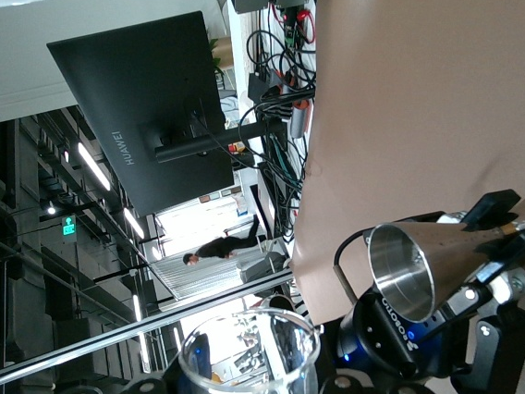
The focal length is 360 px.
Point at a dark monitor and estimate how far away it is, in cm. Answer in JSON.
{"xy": [140, 79], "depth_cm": 79.8}
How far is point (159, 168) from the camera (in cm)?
98.1
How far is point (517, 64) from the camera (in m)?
0.25
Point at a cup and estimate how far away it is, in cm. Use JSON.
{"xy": [247, 363], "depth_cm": 15.3}
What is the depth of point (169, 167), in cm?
99.0
